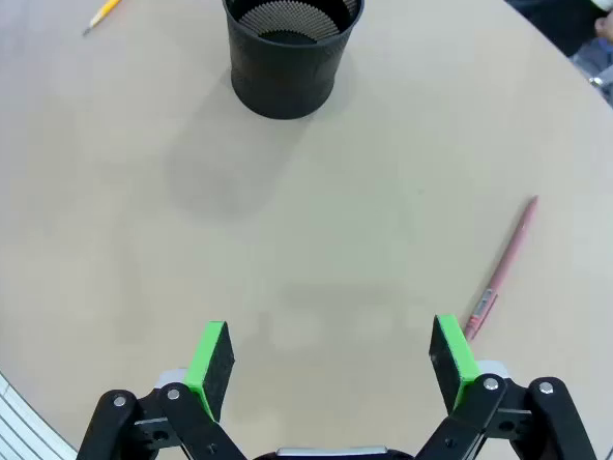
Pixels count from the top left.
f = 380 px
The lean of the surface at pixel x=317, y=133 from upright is 90 degrees.
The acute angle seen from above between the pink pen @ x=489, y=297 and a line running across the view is 56 degrees.
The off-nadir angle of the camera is 9 degrees.
